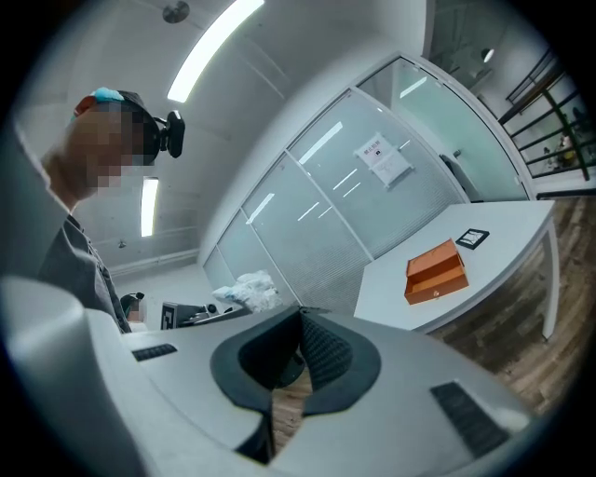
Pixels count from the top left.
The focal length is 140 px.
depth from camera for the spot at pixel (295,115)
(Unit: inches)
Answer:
Roughly 58.0 in.
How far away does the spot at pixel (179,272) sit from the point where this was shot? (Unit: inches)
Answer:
Roughly 109.4 in.
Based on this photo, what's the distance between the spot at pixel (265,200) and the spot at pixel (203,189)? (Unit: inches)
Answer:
Roughly 71.9 in.
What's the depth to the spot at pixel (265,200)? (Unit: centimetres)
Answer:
Roughly 184.8 cm.
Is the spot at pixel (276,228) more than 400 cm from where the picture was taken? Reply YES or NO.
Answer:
NO.
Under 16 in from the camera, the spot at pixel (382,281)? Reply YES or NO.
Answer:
NO.
